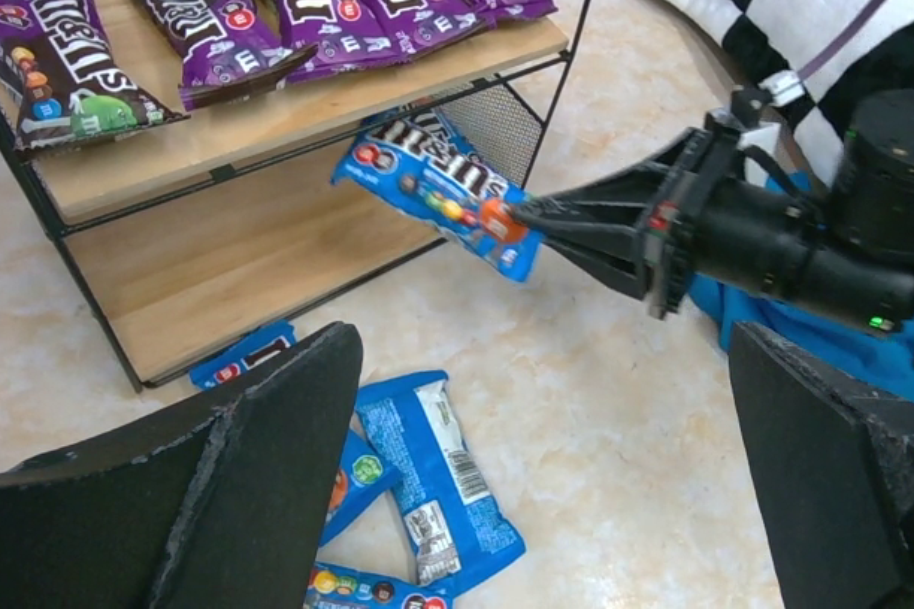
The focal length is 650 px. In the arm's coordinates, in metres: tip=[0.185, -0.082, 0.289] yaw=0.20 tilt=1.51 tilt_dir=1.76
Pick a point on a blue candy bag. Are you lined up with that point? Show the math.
Blue candy bag: pixel (465, 541)
Where the gripper would land if lowered vertically: (416, 564)
Offset right in the image ≈ 0.025 m
Offset up in the image ≈ 0.012 m
Image right, in the arm's axes = (cos(yaw), sin(yaw)) = (cos(0.20), sin(0.20)) = (0.980, 0.199)
Image up, in the arm's axes = (-sin(yaw), cos(yaw)) = (-0.199, 0.980)
Move = offset right × image right + offset up × image up = 0.025 × (0.980, 0.199) + 0.012 × (-0.199, 0.980) = (0.022, 0.017) m
New position = tip + move = (0.185, -0.082) + (0.022, 0.017) = (0.207, -0.065) m
Length of the move = √(0.022² + 0.017²) = 0.028 m
Lined up (within 0.02 m)? 0.028 ≥ 0.02, so no
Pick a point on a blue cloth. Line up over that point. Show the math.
Blue cloth: pixel (874, 358)
Where the gripper would land if lowered vertically: (416, 564)
Offset right in the image ≈ 0.323 m
Offset up in the image ≈ 0.153 m
Image right, in the arm's axes = (cos(yaw), sin(yaw)) = (cos(0.20), sin(0.20)) = (0.980, 0.199)
Image up, in the arm's axes = (-sin(yaw), cos(yaw)) = (-0.199, 0.980)
Move = offset right × image right + offset up × image up = 0.323 × (0.980, 0.199) + 0.153 × (-0.199, 0.980) = (0.286, 0.214) m
New position = tip + move = (0.185, -0.082) + (0.286, 0.214) = (0.471, 0.132) m
Length of the move = √(0.286² + 0.214²) = 0.357 m
Already lined up (within 0.02 m)? 0.357 ≥ 0.02, so no
